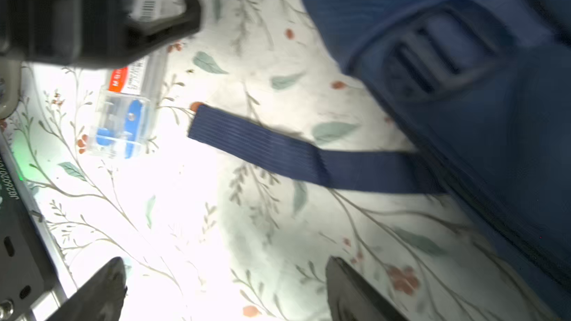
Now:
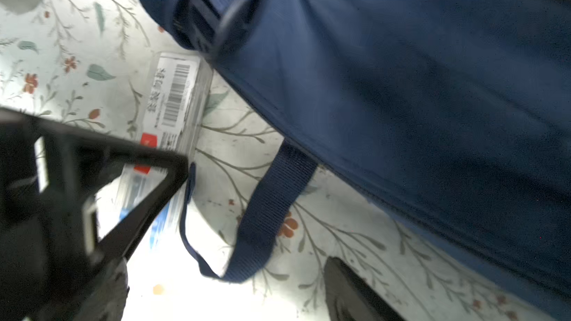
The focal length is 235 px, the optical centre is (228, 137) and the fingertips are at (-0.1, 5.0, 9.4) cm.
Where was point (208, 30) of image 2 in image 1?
[427, 77]
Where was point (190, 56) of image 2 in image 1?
[322, 76]
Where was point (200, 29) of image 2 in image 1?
[412, 71]
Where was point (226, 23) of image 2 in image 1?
[466, 80]
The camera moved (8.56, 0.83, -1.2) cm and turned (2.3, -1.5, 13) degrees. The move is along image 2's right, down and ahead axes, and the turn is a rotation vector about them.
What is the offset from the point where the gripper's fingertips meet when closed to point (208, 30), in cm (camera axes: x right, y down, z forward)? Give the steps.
Same point in image 1: (427, 77)
Lens distortion: small
Corrected for the turn = (427, 77) rotated by (-2.3, 1.5, -13) degrees = (417, 42)
Disparity in x = 417 - 208 = 209 px
Pixels from centre = 417 - 228 = 189 px
Depth = (focal length · move right - pixels from centre · move ahead) / disparity = (235 · 8.56 - 189 · (-1.2)) / 209 = (2011.6 - (-226.8)) / 209 = 2238.4 / 209 = 10.7 cm
Right of the camera ≈ -0.9 cm
Down from the camera ≈ -4.6 cm
Offset = (right, down, depth) - fingertips = (-0.9, -4.6, 10.7) - (-0.1, 5.0, 9.4) = (-0.8, -9.6, 1.3) cm
Between the fingers? no
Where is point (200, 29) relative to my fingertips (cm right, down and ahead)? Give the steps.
Same point in image 1: (412, 71)
Lens distortion: small
Corrected for the turn = (412, 71) rotated by (-2.3, 1.5, -13) degrees = (401, 39)
Disparity in x = 401 - 200 = 201 px
Pixels from centre = 401 - 228 = 173 px
Depth = (focal length · move right - pixels from centre · move ahead) / disparity = (235 · 8.56 - 173 · (-1.2)) / 201 = (2011.6 - (-207.6)) / 201 = 2219.2 / 201 = 11.0 cm
Right of the camera ≈ -1.3 cm
Down from the camera ≈ -4.7 cm
Offset = (right, down, depth) - fingertips = (-1.3, -4.7, 11.0) - (-0.1, 5.0, 9.4) = (-1.2, -9.7, 1.6) cm
Between the fingers? no
